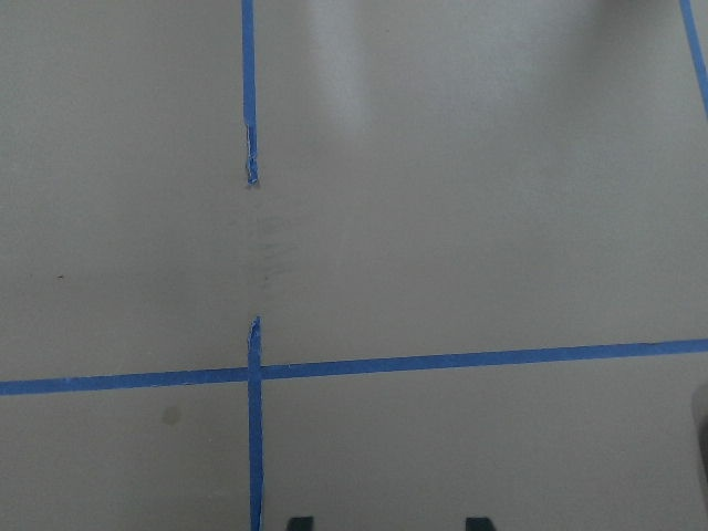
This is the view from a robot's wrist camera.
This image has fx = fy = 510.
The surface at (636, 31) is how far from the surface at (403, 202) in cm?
27.1 cm or so.
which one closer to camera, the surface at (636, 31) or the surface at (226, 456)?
The surface at (226, 456) is in front.
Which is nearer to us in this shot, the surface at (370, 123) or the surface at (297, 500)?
The surface at (297, 500) is closer to the camera.
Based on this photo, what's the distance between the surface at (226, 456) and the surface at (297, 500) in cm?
About 5.9 cm, straight-line.
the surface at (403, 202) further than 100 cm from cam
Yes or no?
No.
